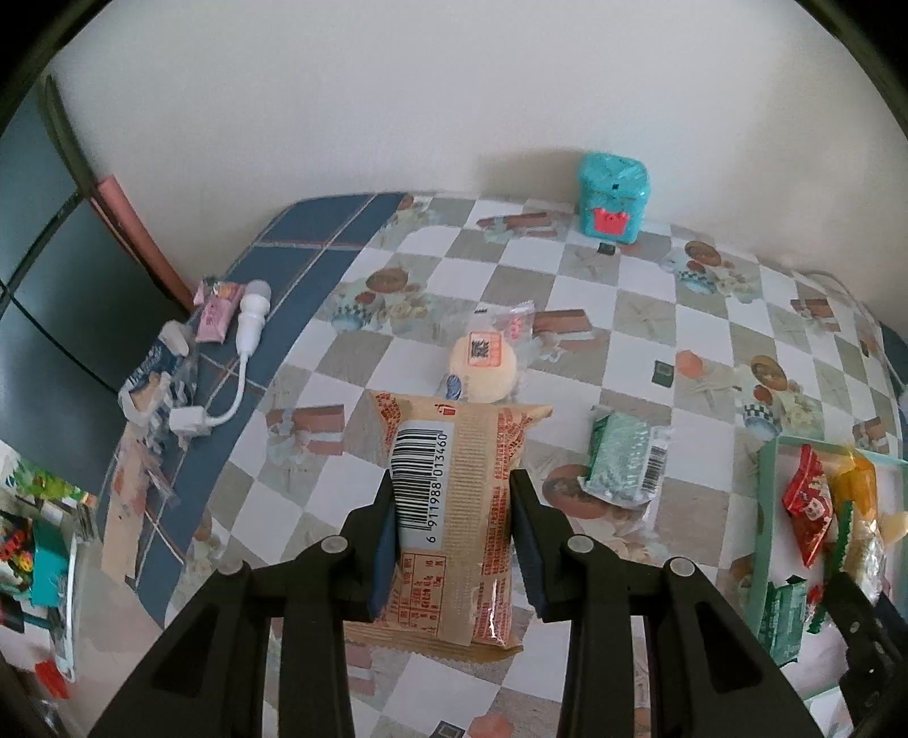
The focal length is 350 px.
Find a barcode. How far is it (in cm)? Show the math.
Pixel: (421, 481)
Edges: (415, 529), (420, 428)
Size in the image = √((420 - 415)² + (529 - 428)²) = 101 px
Real size ≈ 3.1 cm
Depth = focal length · real size / size in the image = 350 · 3.1 / 101 = 10.7 cm
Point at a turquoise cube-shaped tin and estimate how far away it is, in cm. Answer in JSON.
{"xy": [613, 198], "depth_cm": 30.4}
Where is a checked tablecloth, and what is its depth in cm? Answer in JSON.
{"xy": [613, 318], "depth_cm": 30.7}
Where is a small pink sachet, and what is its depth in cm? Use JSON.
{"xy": [215, 311], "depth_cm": 38.5}
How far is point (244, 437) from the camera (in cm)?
31.3
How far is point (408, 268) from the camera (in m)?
0.390
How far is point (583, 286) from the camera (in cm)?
33.2
